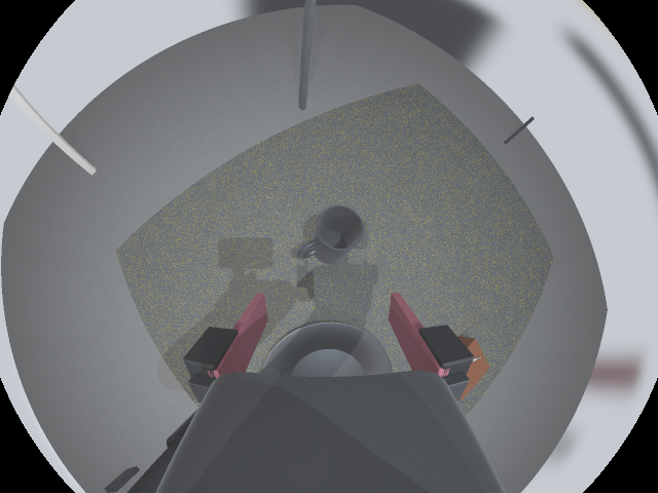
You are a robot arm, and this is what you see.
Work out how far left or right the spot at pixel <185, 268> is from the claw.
The left/right gap between the gripper fingers and the spot at pixel <185, 268> measures 29 cm to the left.

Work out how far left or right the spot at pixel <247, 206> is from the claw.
The left/right gap between the gripper fingers and the spot at pixel <247, 206> measures 17 cm to the left.

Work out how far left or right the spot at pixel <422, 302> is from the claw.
The left/right gap between the gripper fingers and the spot at pixel <422, 302> measures 20 cm to the right.

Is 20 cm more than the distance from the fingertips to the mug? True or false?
false

